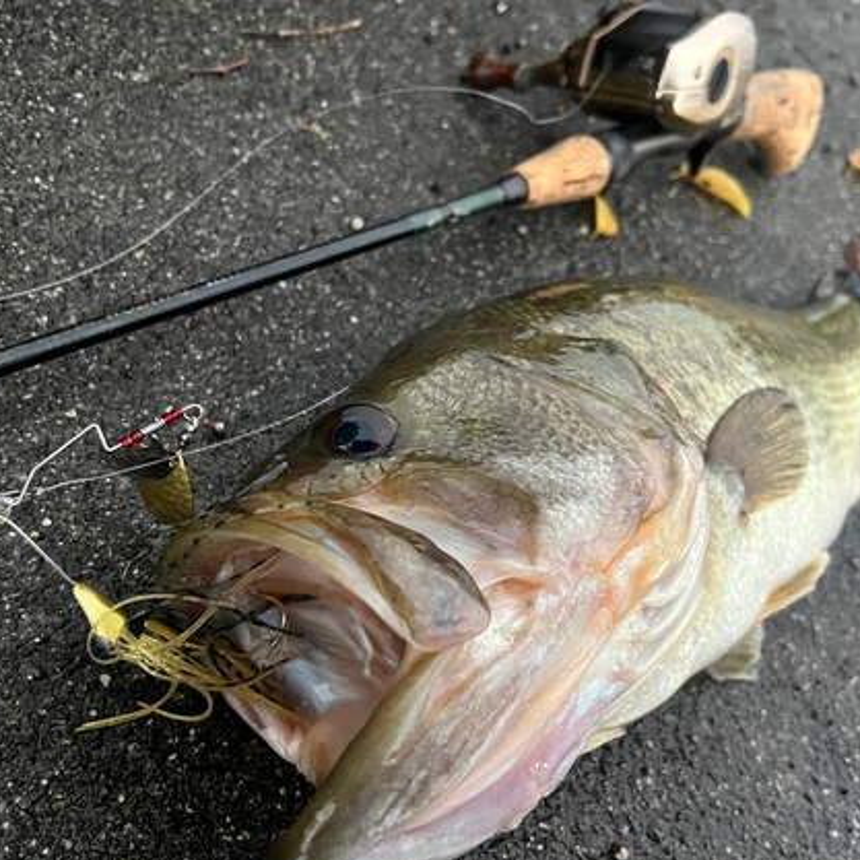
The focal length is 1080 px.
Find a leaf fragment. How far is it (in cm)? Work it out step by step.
Location: (306, 31)
Edge pixels: (242, 34), (361, 23)
Span in pixels = √((361 - 242)² + (34 - 23)²) = 120 px
Real span ≈ 6.5 cm
Depth = focal length × real span / span in pixels = 1080 × 6.5 / 120 = 58.5 cm
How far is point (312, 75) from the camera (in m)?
0.582
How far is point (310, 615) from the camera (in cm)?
37.7
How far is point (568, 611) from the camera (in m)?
0.363
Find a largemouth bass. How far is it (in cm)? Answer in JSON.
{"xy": [531, 551], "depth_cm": 36.0}
